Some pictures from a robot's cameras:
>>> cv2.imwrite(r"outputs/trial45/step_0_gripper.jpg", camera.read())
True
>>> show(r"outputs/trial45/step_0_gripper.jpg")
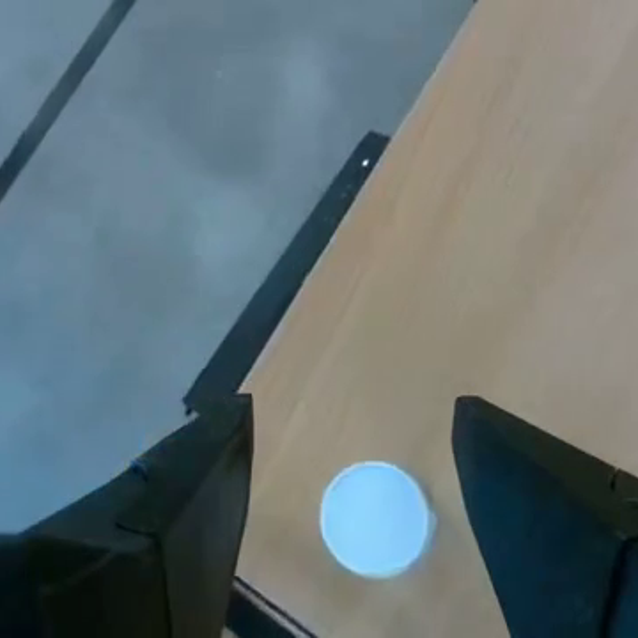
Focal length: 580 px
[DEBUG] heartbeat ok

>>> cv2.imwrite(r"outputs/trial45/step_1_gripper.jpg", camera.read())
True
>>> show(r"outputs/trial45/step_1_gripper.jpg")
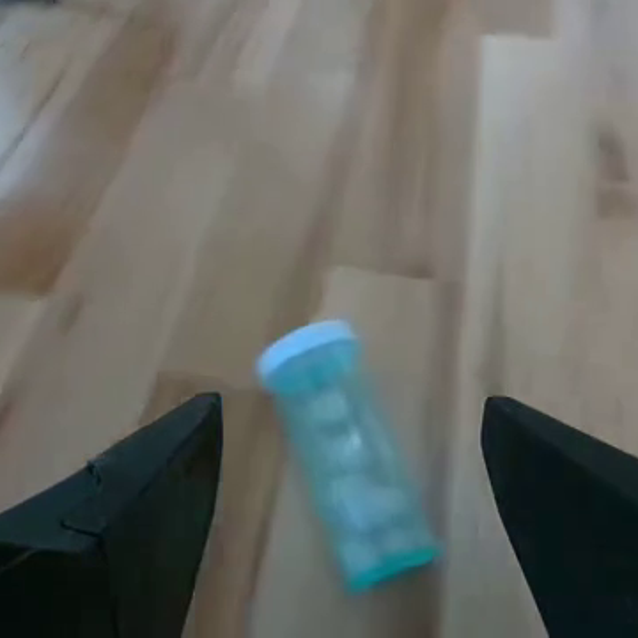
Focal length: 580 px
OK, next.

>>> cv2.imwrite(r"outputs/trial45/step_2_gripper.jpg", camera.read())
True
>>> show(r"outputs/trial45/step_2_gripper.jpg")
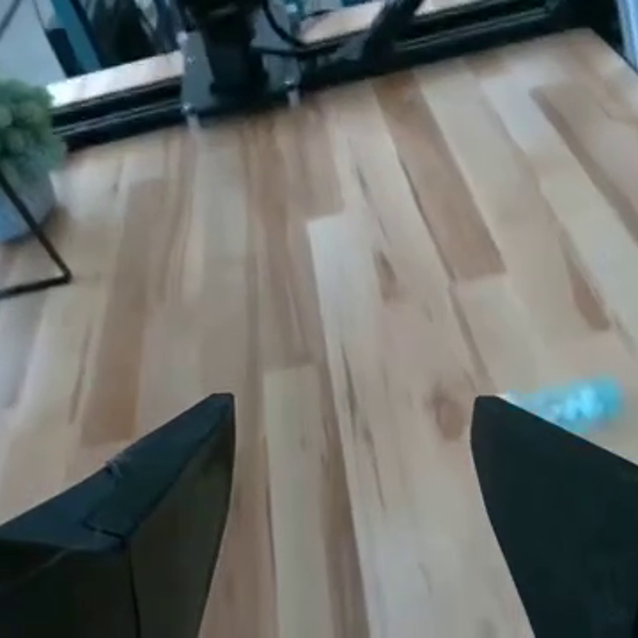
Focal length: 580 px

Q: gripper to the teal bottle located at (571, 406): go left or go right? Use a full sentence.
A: Relative to the gripper, the teal bottle located at (571, 406) is on the right.
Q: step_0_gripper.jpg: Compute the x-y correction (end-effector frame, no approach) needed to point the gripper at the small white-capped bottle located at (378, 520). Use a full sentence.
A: Aligning the claw with the small white-capped bottle located at (378, 520) in the gripper's own frame takes 0.5 centimeters to the right and 3.4 centimeters down.
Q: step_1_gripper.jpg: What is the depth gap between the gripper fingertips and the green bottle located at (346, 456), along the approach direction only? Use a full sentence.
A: Measured along the approach axis, the fingertips are short of the green bottle located at (346, 456) by 2.8 centimeters.
